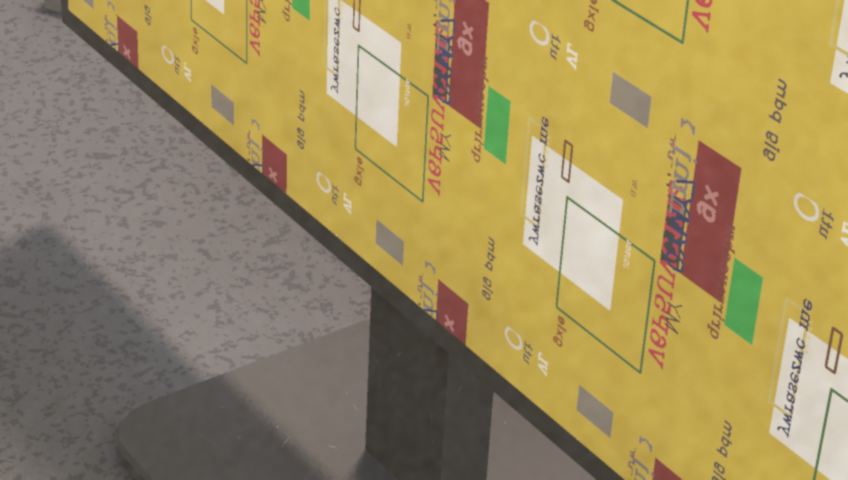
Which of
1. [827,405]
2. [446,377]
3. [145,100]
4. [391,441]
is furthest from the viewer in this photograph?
[145,100]

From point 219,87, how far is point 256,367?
13.8cm

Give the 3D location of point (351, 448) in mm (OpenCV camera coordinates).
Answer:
(-32, 92, 923)

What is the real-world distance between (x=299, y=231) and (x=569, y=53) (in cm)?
40.9

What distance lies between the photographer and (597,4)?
67.4 cm

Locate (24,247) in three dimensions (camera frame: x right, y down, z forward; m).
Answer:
(-0.203, 0.004, 1.060)

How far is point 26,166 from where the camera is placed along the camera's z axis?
3.690 ft

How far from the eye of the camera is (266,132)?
0.889 m

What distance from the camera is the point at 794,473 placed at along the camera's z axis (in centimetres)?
66.3

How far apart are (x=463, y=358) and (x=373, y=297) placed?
0.077m

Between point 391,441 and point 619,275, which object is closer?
point 619,275

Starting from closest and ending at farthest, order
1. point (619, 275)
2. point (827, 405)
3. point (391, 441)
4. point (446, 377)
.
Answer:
point (827, 405) → point (619, 275) → point (446, 377) → point (391, 441)

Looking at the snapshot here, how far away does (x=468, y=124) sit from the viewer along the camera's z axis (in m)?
0.758

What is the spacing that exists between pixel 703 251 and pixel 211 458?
12.57 inches

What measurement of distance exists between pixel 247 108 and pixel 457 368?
0.491 ft

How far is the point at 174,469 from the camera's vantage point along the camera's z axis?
2.971 ft

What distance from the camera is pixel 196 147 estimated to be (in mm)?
1149

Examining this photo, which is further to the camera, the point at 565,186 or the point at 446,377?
the point at 446,377

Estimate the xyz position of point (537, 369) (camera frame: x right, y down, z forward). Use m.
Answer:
(0.042, 0.048, 0.769)

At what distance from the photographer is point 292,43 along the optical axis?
33.36 inches

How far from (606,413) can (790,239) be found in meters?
0.134

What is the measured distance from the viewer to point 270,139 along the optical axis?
0.888 meters

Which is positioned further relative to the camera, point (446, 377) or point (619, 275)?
point (446, 377)
